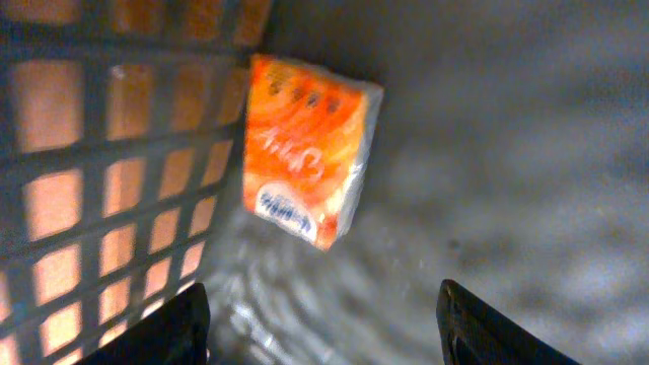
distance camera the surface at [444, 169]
14.1 centimetres.
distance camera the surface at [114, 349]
6.1 centimetres.
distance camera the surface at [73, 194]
11.2 centimetres.
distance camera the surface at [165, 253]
17.5 centimetres.
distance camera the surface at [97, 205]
12.2 centimetres.
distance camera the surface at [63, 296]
13.4 centimetres.
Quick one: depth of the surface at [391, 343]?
18.5 centimetres.
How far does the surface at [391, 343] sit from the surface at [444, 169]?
10.6 centimetres.
